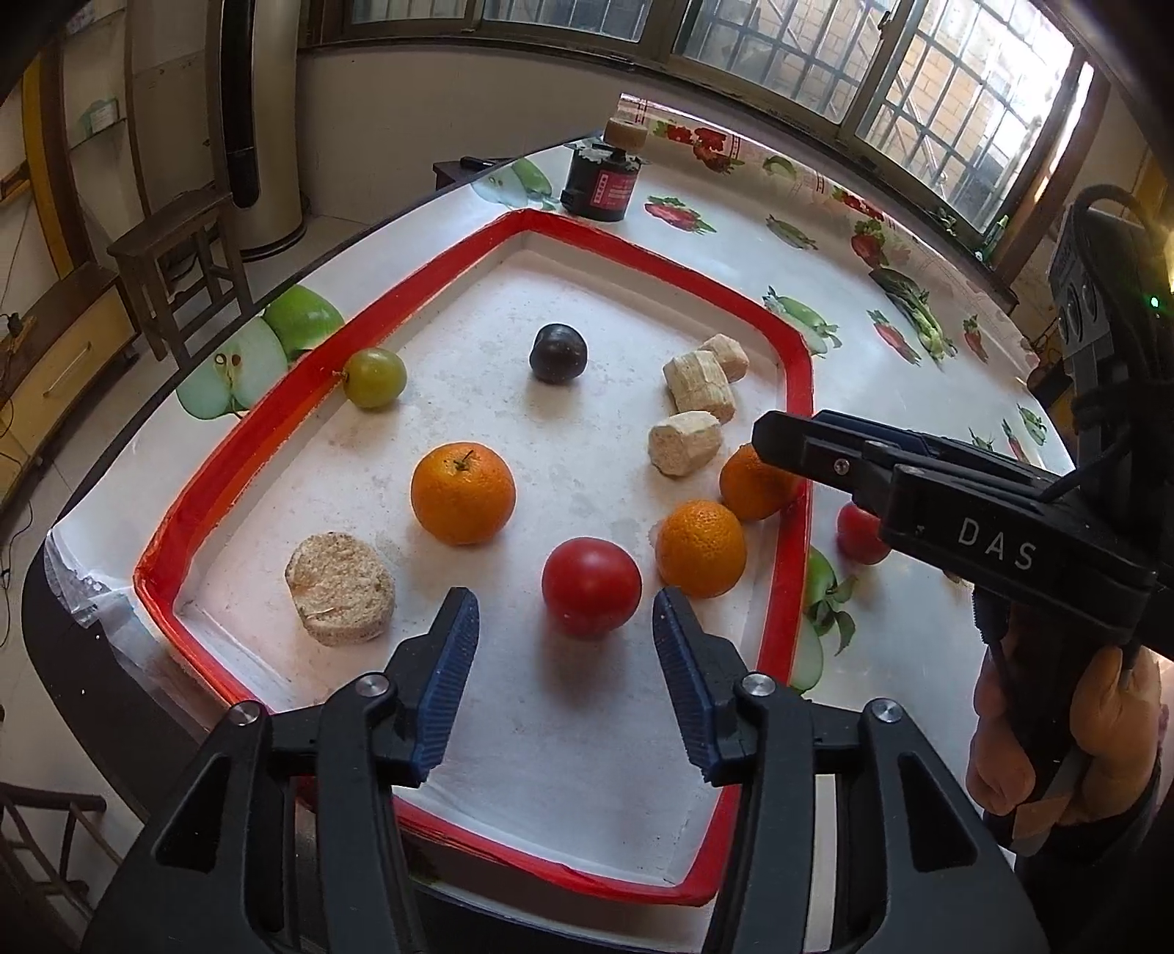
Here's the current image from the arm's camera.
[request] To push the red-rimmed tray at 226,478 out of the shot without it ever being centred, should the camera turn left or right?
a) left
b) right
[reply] b)
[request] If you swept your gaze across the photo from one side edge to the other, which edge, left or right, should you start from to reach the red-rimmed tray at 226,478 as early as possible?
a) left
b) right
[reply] a)
